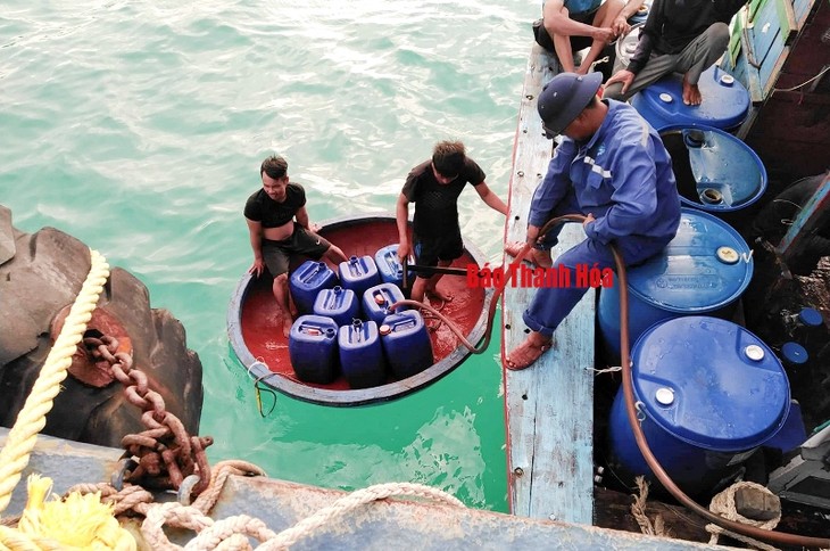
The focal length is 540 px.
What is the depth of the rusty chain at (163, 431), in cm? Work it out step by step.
Opposite edges: (81, 344), (210, 478)
True span ≈ 39.9 cm
Span in pixels = √((210 - 81)² + (478 - 344)²) = 186 px
Depth = focal length · true span / span in pixels = 540 · 39.9 / 186 = 115.8 cm
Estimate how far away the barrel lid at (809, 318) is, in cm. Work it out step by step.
Opposite edges: (798, 317), (823, 317)
True span ≈ 16.3 cm
Span in pixels = 823 - 798 = 25 px
Depth = focal length · true span / span in pixels = 540 · 16.3 / 25 = 352.1 cm
